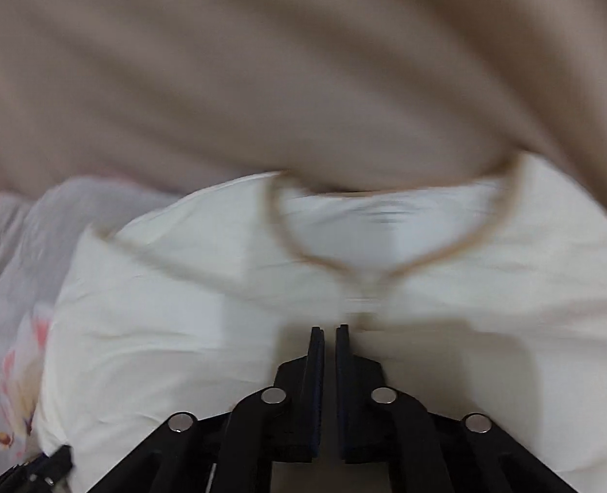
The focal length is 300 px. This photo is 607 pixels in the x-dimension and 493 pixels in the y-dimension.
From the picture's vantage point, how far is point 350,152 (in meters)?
0.19

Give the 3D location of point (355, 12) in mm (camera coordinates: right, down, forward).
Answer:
(21, -114, 112)

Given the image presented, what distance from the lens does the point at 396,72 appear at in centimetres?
13.5

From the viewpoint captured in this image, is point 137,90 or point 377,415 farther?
point 137,90

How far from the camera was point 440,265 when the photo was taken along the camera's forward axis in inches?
5.69

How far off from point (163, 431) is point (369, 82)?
0.584 ft

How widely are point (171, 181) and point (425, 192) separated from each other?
23.4 centimetres

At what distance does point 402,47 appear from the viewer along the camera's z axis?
0.12 metres

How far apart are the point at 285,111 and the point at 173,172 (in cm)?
14.5

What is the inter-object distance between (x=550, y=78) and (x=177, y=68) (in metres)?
0.22

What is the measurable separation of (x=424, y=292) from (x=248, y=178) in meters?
0.16

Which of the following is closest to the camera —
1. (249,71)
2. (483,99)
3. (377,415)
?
(377,415)

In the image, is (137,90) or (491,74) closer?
(491,74)

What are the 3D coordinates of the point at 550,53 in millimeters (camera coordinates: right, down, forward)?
(117, -99, 86)

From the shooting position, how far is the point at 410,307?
138mm

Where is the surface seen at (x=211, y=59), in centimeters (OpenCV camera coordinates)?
(-5.9, -11.5, 15.3)

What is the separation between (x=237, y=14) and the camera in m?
0.12

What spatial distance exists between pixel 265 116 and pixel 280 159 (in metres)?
0.04

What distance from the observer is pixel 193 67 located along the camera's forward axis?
161 mm

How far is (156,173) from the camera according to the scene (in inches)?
10.84

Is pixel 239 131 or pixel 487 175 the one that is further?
pixel 239 131

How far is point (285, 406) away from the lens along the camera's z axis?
7.7cm

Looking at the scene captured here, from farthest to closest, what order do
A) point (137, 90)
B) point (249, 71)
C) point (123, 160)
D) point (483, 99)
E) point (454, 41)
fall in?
point (123, 160) → point (137, 90) → point (249, 71) → point (483, 99) → point (454, 41)
